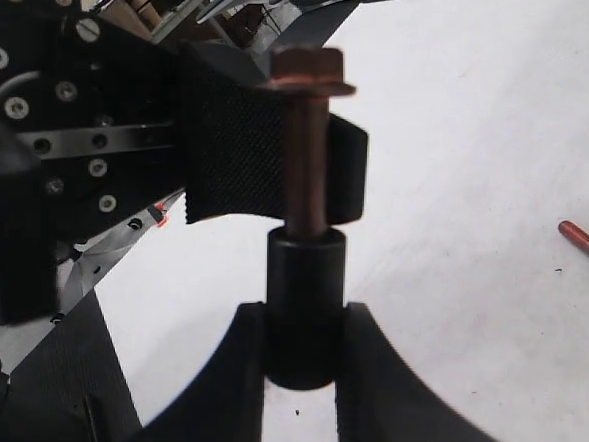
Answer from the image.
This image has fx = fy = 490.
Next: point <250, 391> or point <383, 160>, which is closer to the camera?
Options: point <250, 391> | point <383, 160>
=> point <250, 391>
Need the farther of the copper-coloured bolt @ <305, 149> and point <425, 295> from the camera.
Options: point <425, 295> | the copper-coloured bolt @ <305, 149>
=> point <425, 295>
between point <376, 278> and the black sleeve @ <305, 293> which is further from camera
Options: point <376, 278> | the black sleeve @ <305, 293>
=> point <376, 278>
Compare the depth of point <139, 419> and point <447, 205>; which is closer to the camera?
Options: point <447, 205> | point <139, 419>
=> point <447, 205>
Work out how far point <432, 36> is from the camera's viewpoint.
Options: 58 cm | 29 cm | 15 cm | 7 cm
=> 58 cm
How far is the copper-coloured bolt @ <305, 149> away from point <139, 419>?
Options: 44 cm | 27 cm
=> 44 cm
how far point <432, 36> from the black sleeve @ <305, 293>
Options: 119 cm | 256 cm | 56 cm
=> 56 cm
